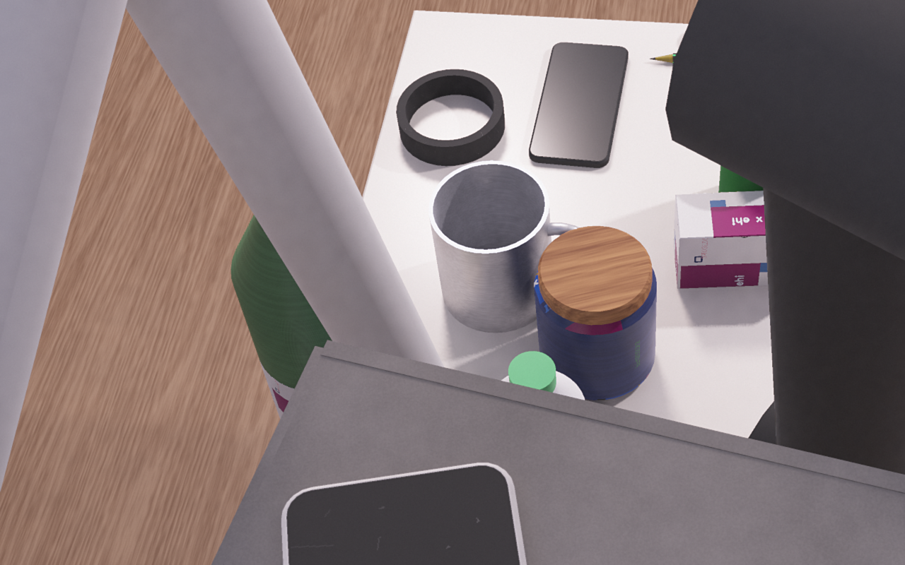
- Does the phone near <579, 105> lie farther from the camera than the jar near <597, 310>? Return a boolean.
= true
- What's the distance to the spot at <695, 251> from the camera position? Give it in cm. Number only.
= 110.6
- Does the spot at <850, 48> or the mug near <488, 222> sit farther from the camera?
= mug near <488, 222>
- How much farther into the scene does the spot at <189, 157> lie than the spot at <784, 563>? Give it in cm. Number only.
= 180.3
- What distance separates the jar near <597, 310> from the mug near <488, 222>? Give it in cm. Number only.
= 18.6
